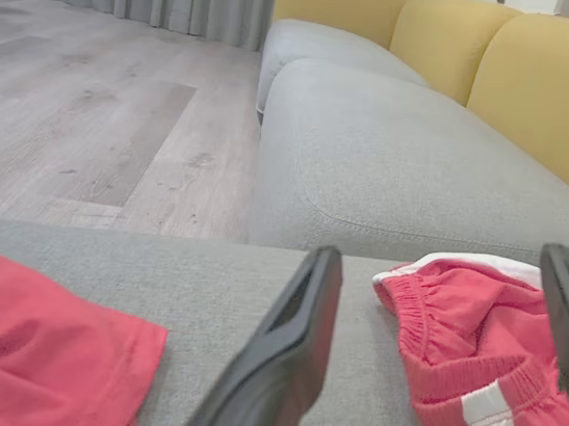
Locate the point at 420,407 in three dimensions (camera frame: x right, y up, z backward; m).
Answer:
(0.062, -0.091, -0.228)

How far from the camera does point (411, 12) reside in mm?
2377

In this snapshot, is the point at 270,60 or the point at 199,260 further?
the point at 270,60

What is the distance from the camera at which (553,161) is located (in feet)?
3.374

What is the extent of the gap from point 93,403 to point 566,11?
6.267ft

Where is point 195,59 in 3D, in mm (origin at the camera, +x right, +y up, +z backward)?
(-431, 783, -2833)

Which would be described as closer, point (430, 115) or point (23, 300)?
point (23, 300)

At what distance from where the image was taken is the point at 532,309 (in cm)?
30.9

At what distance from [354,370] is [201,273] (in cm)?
12.9

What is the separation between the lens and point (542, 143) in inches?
42.81

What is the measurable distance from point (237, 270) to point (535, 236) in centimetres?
42.9

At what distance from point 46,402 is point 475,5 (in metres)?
1.871

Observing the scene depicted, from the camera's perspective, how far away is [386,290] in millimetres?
313

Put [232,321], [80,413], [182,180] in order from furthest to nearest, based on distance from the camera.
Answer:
[182,180] → [232,321] → [80,413]

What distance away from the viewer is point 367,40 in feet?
8.735

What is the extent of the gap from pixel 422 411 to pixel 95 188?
118.2 centimetres

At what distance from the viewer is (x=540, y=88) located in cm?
114.8

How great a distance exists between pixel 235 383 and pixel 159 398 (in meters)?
0.186

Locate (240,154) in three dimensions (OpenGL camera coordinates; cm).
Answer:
(-12.4, 18.2, -168.4)

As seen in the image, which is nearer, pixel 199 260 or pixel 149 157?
pixel 199 260

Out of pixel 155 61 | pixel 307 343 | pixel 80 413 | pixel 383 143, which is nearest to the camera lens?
pixel 307 343

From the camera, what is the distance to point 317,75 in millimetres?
1241

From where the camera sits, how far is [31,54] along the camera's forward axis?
225.1 cm
